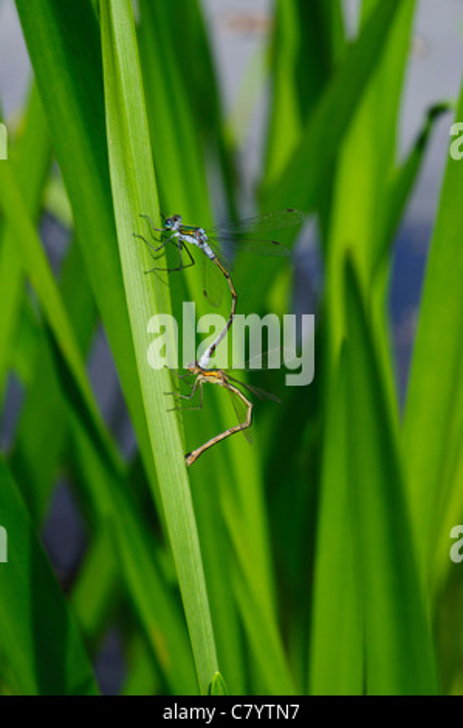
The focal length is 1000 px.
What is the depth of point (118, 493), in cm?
22.6
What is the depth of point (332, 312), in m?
0.28
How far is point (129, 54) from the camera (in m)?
0.16
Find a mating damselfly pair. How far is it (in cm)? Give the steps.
Position in the image: (220, 265)
Edges: (208, 448), (220, 225)
Apparent size = √((220 - 208)² + (448 - 225)²) = 223 px
Actual size ≈ 4.6 cm
Distance = focal length × actual size / apparent size = 1000 × 4.6 / 223 = 20.6 cm
